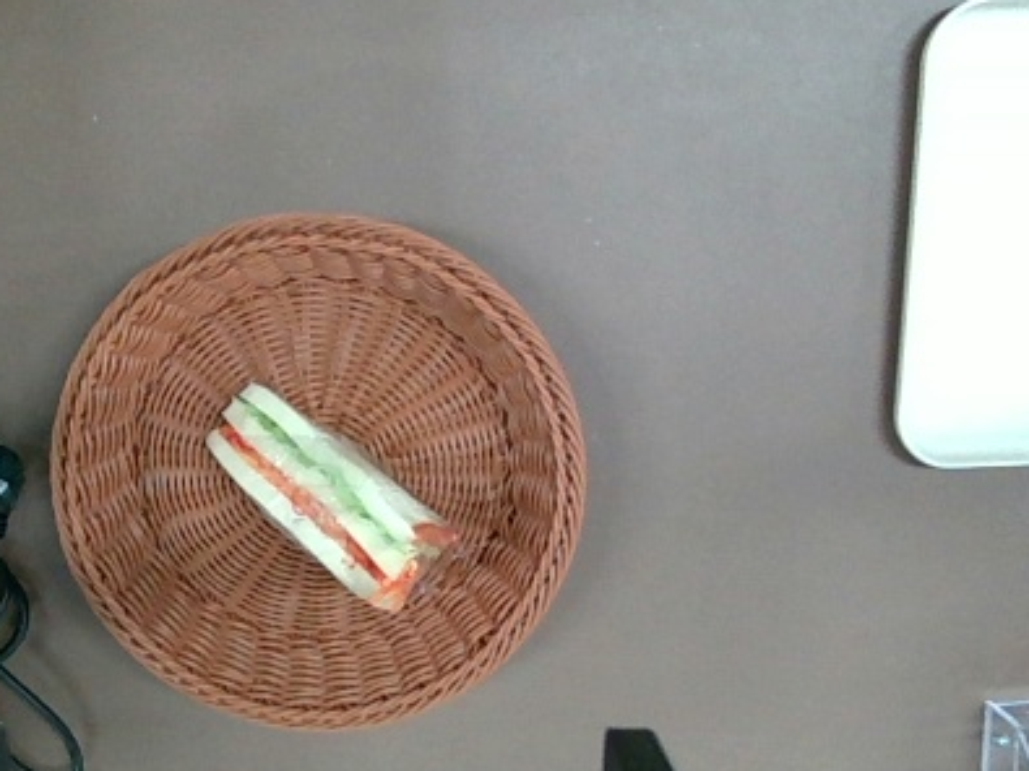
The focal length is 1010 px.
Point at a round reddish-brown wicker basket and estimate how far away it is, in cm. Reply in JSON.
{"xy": [139, 558], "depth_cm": 59.3}
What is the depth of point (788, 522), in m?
0.618
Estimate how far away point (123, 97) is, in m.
0.564
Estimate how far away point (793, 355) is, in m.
0.596
